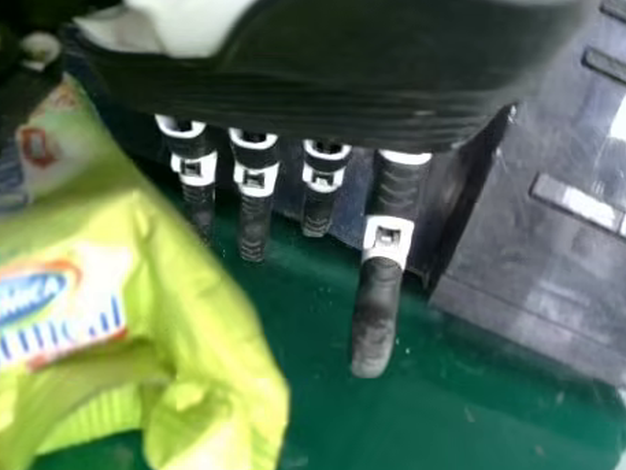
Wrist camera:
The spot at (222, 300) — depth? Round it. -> 7 cm.
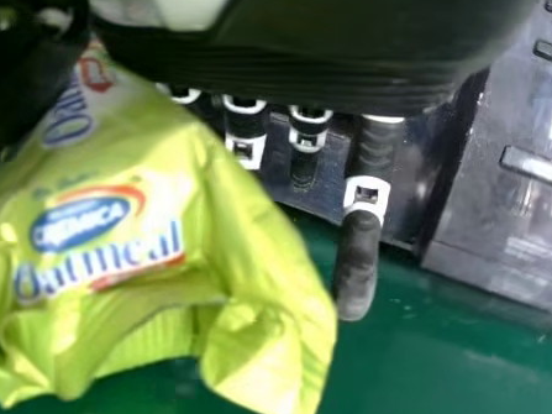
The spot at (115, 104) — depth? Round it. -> 7 cm.
